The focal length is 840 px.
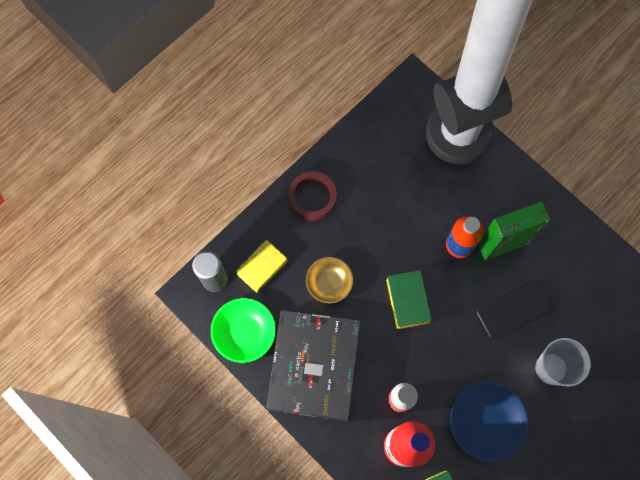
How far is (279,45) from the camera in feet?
9.32

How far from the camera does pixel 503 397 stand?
163.9 cm

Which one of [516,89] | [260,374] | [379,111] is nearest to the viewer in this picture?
[260,374]

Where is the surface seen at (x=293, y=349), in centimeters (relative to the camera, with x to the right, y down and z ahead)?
(-5.1, 21.2, 162.6)

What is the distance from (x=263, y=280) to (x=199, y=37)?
142.8 cm

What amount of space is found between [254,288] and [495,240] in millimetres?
483

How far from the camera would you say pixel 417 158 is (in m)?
1.78

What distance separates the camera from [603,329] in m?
1.69

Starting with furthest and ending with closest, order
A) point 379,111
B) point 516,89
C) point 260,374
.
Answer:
point 516,89, point 379,111, point 260,374

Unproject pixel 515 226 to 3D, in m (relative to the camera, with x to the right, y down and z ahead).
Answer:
(0.363, -0.025, 1.558)

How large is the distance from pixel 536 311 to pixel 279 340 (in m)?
0.52

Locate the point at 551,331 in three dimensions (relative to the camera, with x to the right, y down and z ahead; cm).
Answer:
(46.5, 18.4, 168.6)

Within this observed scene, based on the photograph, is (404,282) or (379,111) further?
(379,111)

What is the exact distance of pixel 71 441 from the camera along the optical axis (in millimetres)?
1570

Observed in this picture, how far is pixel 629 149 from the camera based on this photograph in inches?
107.74

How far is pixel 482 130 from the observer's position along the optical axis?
1.76 meters

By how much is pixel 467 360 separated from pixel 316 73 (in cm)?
142.6

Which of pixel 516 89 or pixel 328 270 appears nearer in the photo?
pixel 328 270

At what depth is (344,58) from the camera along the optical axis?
111.34 inches

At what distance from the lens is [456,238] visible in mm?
1632

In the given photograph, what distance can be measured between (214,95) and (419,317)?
55.46 inches

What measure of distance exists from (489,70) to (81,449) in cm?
102.0

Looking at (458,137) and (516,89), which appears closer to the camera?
(458,137)
